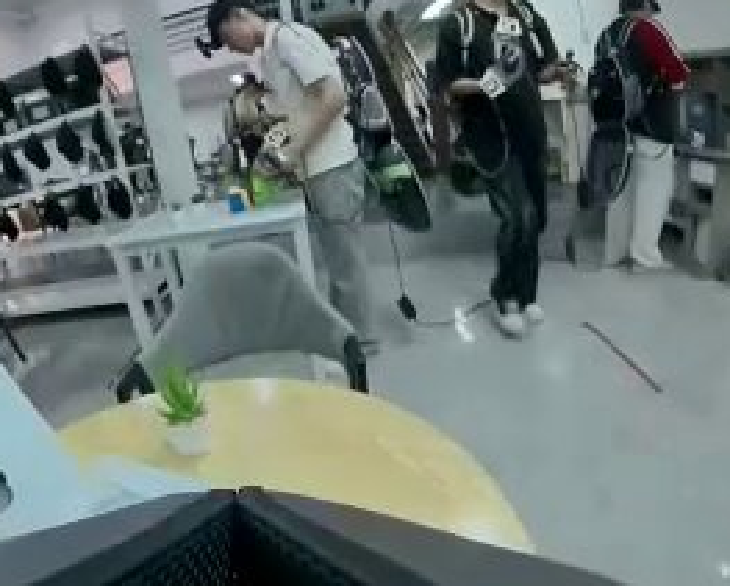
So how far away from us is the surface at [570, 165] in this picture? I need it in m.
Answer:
3.644 m.
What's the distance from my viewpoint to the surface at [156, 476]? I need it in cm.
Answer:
34.7 cm.
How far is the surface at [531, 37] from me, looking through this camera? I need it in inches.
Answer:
66.0 in.
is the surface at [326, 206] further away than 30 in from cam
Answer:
Yes.
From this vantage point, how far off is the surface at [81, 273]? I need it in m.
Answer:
3.163 m.
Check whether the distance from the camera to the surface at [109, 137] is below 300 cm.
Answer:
Yes.
